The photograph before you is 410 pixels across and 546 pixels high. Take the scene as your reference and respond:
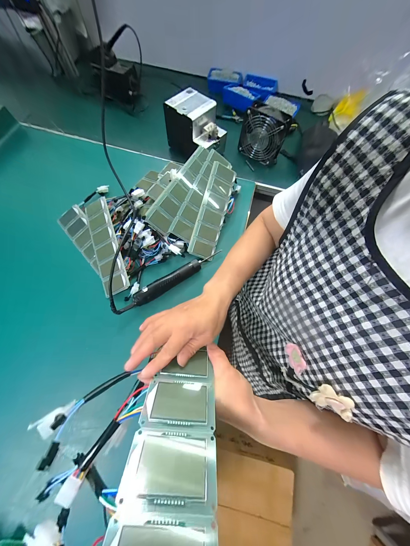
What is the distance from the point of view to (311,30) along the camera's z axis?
757 millimetres

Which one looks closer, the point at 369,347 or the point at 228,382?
the point at 369,347

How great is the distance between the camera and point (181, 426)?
0.578 feet

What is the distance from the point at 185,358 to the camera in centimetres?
23.1

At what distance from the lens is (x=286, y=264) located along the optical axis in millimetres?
248

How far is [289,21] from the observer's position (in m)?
0.65

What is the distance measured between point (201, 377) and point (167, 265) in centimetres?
36.0

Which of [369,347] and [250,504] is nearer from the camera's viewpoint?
[369,347]

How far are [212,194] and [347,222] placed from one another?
425mm

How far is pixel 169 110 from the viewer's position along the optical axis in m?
0.58

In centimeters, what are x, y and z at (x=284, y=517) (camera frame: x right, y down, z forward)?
(32.7, 100.3, 74.6)

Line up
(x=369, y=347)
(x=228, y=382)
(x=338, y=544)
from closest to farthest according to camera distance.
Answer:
1. (x=369, y=347)
2. (x=228, y=382)
3. (x=338, y=544)

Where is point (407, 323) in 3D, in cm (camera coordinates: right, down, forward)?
(15.9, 4.0, 14.3)

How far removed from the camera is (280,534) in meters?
0.71

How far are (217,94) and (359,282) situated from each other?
1.03m

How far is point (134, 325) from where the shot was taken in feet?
2.77

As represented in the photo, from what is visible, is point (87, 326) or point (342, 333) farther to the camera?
point (87, 326)

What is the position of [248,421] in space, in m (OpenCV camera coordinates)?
(0.049, 0.166, 0.203)

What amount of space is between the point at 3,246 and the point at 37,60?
0.82 meters

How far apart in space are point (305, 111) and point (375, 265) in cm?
98.7

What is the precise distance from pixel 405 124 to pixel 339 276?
0.14 metres

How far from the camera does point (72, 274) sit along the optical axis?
72.2 cm

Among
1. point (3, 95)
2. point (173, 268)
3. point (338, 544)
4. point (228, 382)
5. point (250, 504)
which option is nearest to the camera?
point (228, 382)
